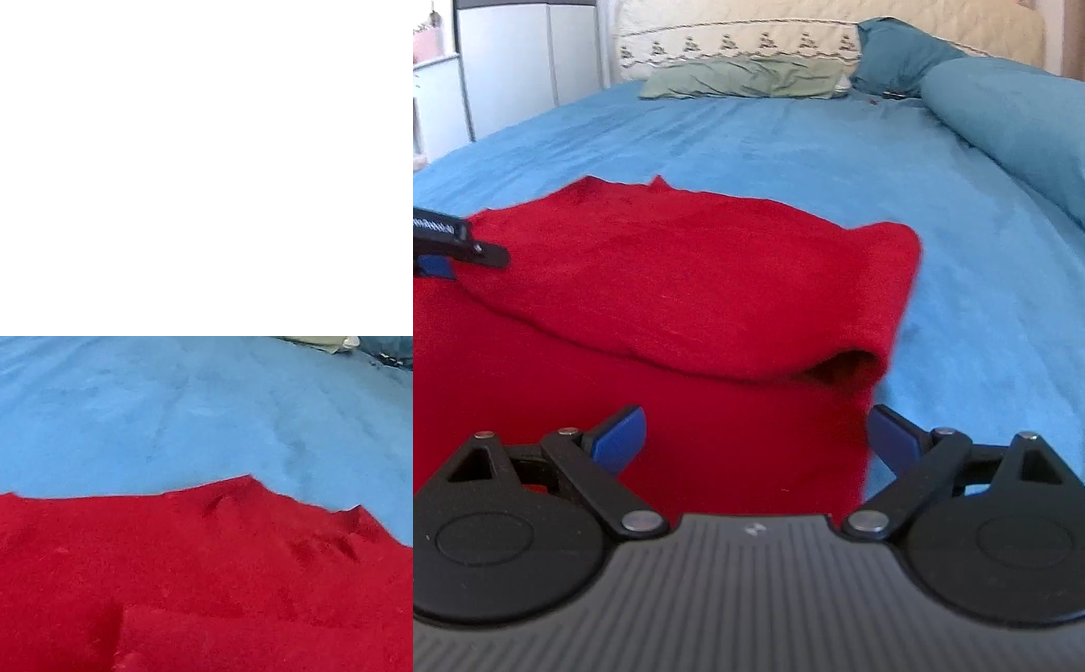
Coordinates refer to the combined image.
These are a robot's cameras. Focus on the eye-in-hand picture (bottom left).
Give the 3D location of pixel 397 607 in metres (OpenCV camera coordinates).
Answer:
(0.105, 0.053, 0.222)

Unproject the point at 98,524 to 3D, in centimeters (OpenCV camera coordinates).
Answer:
(-5.6, 0.9, 22.6)

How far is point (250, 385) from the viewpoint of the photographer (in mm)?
545

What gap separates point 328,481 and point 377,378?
2.100 feet

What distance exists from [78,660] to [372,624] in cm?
14.1

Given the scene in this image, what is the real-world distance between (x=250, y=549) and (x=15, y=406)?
0.239m

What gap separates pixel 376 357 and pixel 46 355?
3.266ft

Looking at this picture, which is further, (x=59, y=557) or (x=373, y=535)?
(x=373, y=535)

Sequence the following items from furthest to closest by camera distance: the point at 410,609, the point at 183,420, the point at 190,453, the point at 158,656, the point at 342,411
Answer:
the point at 342,411
the point at 183,420
the point at 190,453
the point at 410,609
the point at 158,656

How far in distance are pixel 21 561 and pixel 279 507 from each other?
6.45 inches

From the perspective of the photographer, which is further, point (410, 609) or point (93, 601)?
point (410, 609)

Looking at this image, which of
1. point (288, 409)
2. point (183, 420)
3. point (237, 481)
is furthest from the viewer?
point (288, 409)

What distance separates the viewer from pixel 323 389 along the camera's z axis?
640 millimetres

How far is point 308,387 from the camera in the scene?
62.2 centimetres

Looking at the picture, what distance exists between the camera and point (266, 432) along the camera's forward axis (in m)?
0.410

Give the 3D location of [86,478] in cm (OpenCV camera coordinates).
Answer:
(-7.4, -1.8, 26.9)

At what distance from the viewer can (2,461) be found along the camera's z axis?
0.266 metres

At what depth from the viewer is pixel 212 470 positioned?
12.41 inches

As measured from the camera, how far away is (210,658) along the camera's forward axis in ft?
0.474

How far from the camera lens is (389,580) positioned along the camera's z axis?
24.3 centimetres

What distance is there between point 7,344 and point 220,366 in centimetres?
28.2

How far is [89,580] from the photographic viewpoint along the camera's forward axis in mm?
189

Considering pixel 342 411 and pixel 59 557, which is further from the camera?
pixel 342 411
